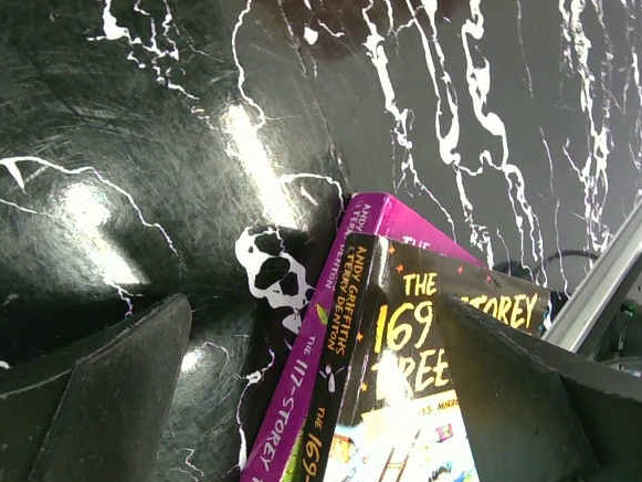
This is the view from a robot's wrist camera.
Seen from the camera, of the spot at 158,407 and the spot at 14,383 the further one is the spot at 158,407.
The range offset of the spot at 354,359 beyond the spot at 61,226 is 0.9 inches.
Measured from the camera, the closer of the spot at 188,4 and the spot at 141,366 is the spot at 141,366.
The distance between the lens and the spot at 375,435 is 6.3 inches.
